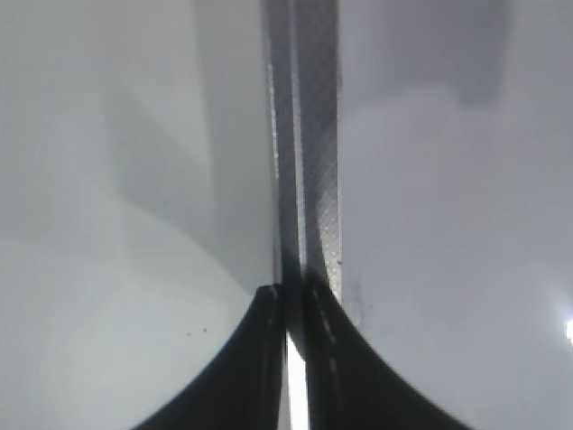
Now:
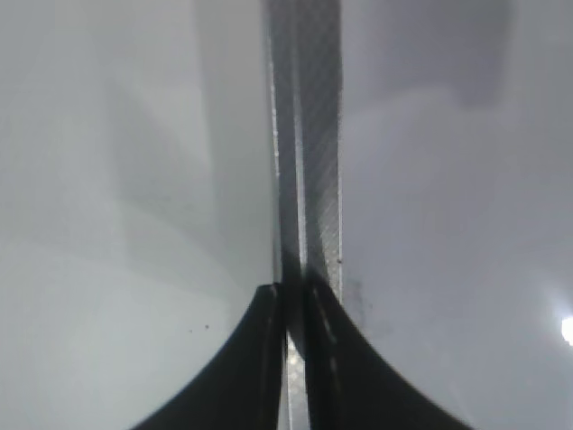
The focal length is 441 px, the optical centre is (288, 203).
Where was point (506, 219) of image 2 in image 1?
[505, 220]
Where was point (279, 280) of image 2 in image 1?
[279, 281]
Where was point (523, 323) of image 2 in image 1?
[523, 325]
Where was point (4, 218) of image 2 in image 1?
[6, 220]
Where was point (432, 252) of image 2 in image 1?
[431, 253]
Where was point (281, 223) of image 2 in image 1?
[280, 224]
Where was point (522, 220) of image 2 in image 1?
[521, 221]
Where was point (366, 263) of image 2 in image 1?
[366, 264]
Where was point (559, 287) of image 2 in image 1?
[558, 288]
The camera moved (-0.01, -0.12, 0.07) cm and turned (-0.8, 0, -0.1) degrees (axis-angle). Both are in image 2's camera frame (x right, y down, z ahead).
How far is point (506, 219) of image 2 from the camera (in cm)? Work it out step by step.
Match in image 1: (505, 220)
Lens distortion: small
With the camera's turn undone = (505, 220) rotated by (0.8, 0, 0.1) degrees = (505, 214)
Parallax in y = 214 - 219 = -5 px, too small to triangulate
Depth by eye ~ 11.4 cm
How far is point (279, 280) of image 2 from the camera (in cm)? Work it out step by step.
Match in image 1: (279, 281)
Lens distortion: small
With the camera's turn undone = (279, 281) rotated by (0.8, 0, 0.1) degrees = (279, 275)
Parallax in y = 275 - 280 = -5 px, too small to triangulate
Depth by eye ~ 12.0 cm
